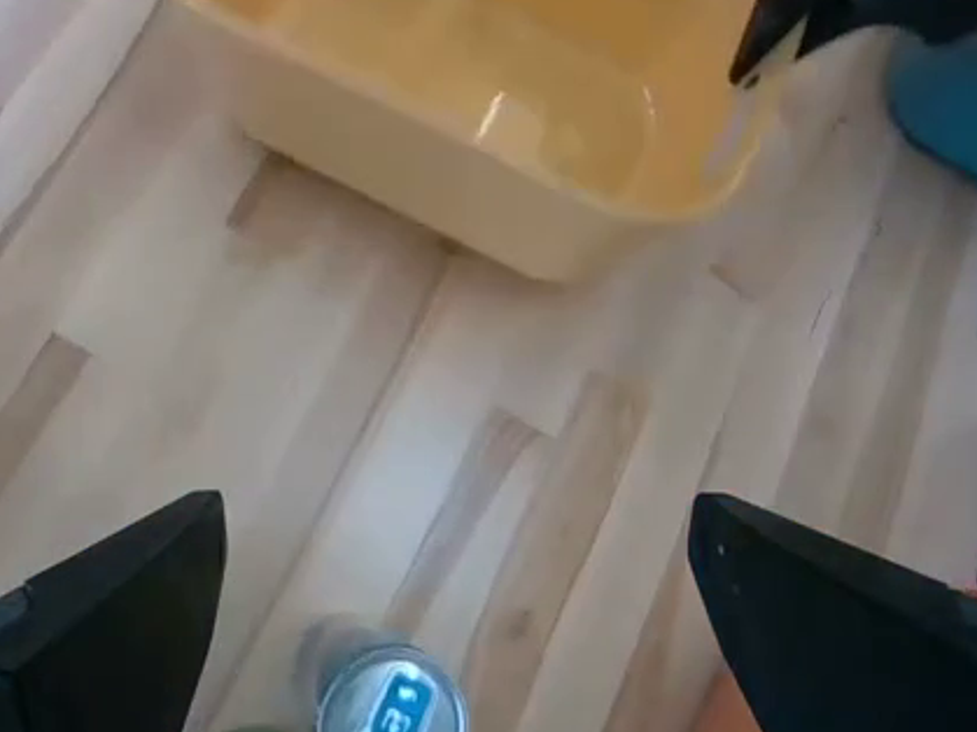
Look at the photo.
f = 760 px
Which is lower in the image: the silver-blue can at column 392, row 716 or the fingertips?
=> the silver-blue can at column 392, row 716
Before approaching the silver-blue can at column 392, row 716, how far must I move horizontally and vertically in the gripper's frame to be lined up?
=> 0.011 m left, then 0.149 m down
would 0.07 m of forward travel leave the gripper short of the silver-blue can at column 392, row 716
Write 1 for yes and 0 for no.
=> 1
